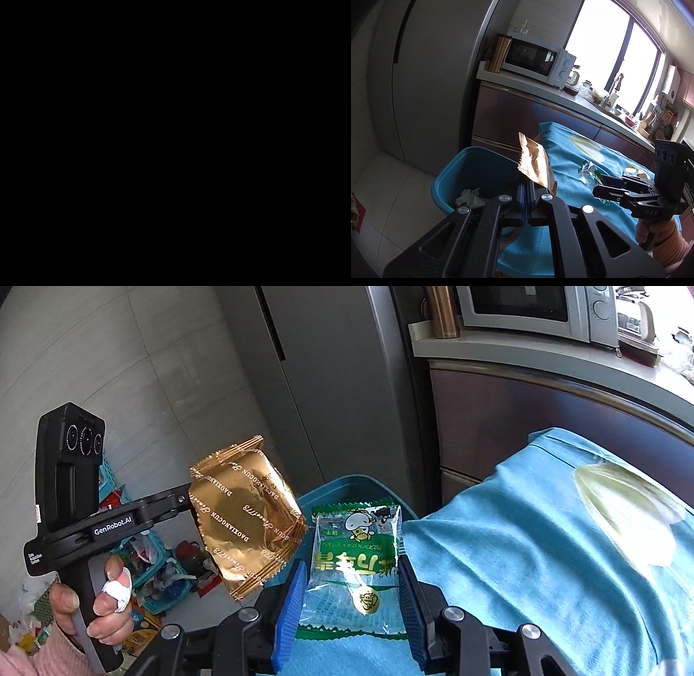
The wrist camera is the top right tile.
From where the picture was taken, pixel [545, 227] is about 17 centimetres away.
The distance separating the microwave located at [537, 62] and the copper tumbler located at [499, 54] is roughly 25 centimetres.
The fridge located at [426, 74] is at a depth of 43 centimetres.
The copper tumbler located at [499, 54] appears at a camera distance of 54 centimetres.
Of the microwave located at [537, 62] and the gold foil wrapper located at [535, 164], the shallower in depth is the gold foil wrapper.
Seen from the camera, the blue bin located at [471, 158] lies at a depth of 34 centimetres.
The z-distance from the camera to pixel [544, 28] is 82 centimetres.
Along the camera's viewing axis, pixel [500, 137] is 75 centimetres out.
